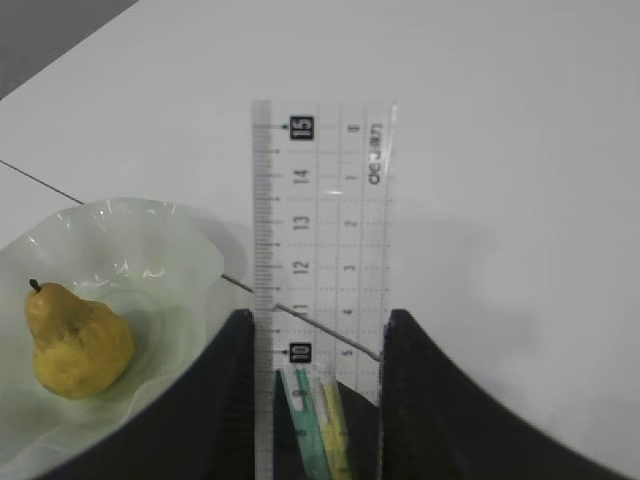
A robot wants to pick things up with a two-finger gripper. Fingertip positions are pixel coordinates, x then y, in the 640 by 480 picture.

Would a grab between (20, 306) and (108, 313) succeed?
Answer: Yes

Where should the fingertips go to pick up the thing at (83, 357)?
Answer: [[26, 360], [73, 280]]

